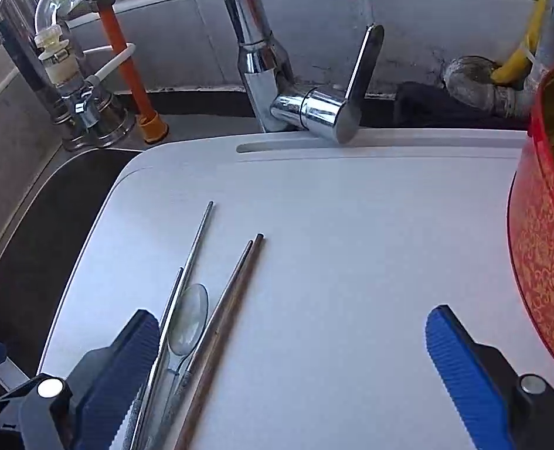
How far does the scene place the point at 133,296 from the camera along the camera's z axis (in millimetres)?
256

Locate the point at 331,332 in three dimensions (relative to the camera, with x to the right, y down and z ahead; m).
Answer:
(0.032, 0.065, 0.207)

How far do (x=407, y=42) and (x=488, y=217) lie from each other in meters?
0.21

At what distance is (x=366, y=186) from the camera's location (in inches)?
10.34

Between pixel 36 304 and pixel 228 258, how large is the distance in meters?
0.26

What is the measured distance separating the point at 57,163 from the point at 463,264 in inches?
21.47

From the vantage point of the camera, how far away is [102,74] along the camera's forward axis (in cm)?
29.0

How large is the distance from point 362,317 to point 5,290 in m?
0.43

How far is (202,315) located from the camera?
0.726 feet

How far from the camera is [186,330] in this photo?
22.2cm

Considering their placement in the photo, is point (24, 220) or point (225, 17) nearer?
point (225, 17)

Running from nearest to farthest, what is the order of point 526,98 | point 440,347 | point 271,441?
point 440,347, point 271,441, point 526,98

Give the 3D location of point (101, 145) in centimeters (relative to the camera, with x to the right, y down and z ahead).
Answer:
(-24.8, -11.0, 45.2)

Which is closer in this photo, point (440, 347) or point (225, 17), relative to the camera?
point (440, 347)

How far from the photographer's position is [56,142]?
510 mm

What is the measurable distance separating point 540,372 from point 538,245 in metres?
0.08

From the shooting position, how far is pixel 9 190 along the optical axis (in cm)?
44.4

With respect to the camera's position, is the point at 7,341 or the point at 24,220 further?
the point at 24,220

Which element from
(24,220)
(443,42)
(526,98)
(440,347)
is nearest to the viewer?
(440,347)

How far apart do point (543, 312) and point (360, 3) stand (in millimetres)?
319

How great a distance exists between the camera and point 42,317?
0.32 metres

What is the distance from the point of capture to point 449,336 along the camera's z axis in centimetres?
9.0

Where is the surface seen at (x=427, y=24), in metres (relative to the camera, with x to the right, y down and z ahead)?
(0.149, -0.201, 0.295)
